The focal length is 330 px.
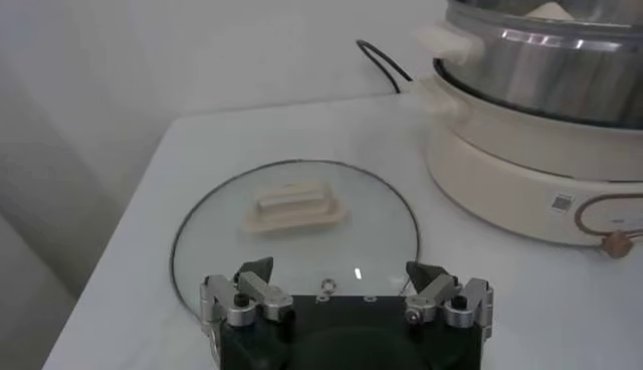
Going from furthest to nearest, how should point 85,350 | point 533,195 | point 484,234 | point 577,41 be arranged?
point 484,234 → point 533,195 → point 85,350 → point 577,41

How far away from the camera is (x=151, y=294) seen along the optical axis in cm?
33.5

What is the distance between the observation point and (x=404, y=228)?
386 millimetres

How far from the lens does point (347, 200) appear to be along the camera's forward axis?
1.402ft

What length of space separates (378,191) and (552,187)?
0.193 meters

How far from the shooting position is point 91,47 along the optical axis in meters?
0.550

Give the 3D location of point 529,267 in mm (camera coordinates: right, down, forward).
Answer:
(217, 85, 343)

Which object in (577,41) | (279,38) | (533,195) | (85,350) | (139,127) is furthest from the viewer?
(139,127)

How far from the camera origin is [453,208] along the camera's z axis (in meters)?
0.417

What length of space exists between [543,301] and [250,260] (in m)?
0.293

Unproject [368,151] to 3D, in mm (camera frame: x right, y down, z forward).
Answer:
(71, -56, 527)

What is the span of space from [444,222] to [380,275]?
0.118m

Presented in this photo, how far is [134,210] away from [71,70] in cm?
32.0

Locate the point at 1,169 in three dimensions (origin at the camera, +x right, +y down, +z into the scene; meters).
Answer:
(-0.636, -0.034, 0.647)

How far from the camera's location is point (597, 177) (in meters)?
0.307

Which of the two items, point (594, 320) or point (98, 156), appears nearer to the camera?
point (594, 320)

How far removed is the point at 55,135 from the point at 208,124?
298 millimetres

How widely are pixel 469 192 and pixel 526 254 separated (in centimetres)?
8.9

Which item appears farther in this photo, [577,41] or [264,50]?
[264,50]

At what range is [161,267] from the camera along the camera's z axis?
14.21 inches

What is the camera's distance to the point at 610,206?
1.042 feet

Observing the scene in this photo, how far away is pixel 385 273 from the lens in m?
0.339

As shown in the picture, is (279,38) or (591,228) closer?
(591,228)
